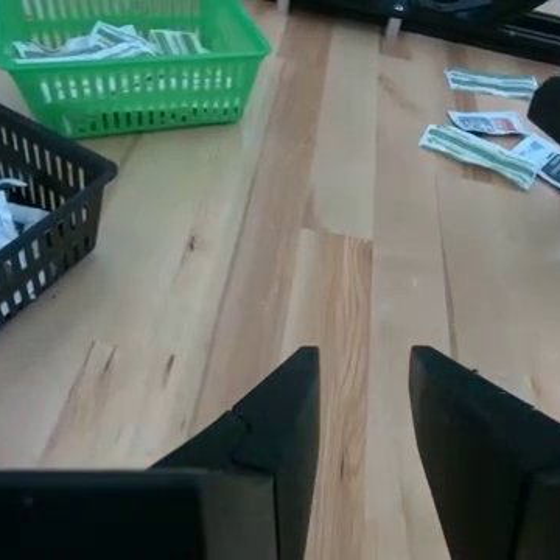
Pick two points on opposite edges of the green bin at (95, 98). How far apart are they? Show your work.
Real size ≈ 14.2 cm
Opposite edges: (3, 69), (257, 69)
Size in pixels = 257 - 3 = 254 px
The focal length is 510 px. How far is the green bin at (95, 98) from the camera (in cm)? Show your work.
Depth = focal length × real size / size in pixels = 510 × 14.2 / 254 = 28.5 cm
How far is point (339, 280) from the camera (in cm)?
28.5
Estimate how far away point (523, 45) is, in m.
0.51
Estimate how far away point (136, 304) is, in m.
0.25
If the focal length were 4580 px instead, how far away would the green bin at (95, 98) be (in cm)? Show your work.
Depth = focal length × real size / size in pixels = 4580 × 14.2 / 254 = 256.0 cm
